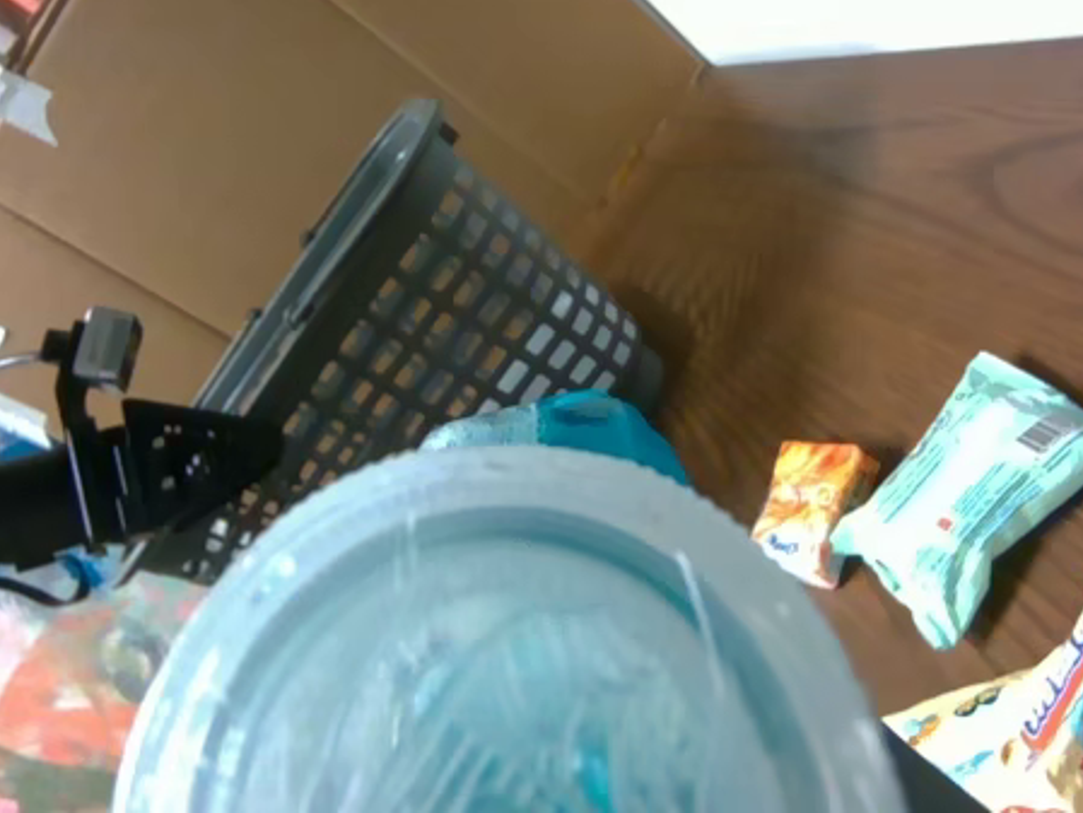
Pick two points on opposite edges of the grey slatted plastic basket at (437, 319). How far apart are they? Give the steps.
Actual span ≈ 35.3 cm
Edge pixels: (175, 574), (548, 238)
Apparent span = √((548 - 175)² + (574 - 238)²) = 502 px
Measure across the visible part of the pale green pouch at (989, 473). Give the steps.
Actual span ≈ 11.6 cm
Edge pixels: (886, 587), (1062, 395)
Apparent span = √((1062 - 886)² + (587 - 395)²) = 260 px
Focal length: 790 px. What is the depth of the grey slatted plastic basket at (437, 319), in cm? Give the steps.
Depth = focal length · actual span / apparent span = 790 · 35.3 / 502 = 55.6 cm
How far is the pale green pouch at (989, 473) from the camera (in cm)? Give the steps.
Depth = focal length · actual span / apparent span = 790 · 11.6 / 260 = 35.2 cm
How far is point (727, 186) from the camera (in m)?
0.735
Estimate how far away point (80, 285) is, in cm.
88.2
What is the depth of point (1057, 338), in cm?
38.1
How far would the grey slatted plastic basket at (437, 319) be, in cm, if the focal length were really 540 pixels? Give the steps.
Depth = focal length · actual span / apparent span = 540 · 35.3 / 502 = 38.0 cm
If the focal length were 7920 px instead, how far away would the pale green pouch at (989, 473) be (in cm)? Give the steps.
Depth = focal length · actual span / apparent span = 7920 · 11.6 / 260 = 353.4 cm
